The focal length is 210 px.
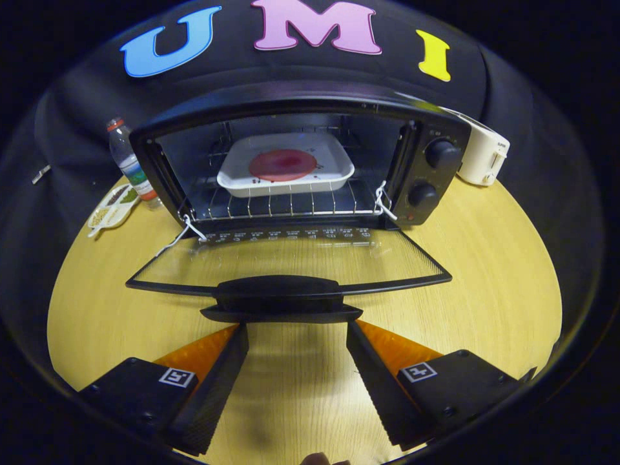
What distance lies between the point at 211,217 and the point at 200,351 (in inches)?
7.28

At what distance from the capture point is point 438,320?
0.589 ft

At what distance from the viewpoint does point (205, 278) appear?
218 millimetres

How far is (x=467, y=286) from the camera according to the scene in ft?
0.67

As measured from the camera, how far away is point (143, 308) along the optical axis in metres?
0.19

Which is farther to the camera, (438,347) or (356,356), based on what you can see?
(438,347)

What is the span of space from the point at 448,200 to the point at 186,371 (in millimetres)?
450

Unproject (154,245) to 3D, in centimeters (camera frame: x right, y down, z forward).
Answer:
(-25.0, 2.2, 26.5)

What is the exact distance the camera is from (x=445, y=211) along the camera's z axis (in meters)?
0.31

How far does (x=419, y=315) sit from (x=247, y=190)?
0.858 feet

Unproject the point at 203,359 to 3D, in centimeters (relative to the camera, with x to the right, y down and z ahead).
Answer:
(-5.6, 7.8, 7.9)

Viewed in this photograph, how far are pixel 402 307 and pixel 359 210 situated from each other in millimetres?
135

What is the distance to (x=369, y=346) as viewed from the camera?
100mm

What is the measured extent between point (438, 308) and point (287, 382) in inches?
7.25

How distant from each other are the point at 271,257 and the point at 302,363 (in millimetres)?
145

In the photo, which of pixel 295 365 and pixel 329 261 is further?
pixel 329 261

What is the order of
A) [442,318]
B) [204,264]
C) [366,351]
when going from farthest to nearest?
[204,264]
[442,318]
[366,351]

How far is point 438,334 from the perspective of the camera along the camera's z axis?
0.544ft

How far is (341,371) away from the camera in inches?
5.91

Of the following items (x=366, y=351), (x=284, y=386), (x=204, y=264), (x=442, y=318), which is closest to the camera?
(x=366, y=351)

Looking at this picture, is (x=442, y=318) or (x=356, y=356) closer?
(x=356, y=356)

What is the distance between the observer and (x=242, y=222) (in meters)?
0.24

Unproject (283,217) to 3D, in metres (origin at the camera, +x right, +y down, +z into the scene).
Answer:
(-0.030, -0.019, 0.238)
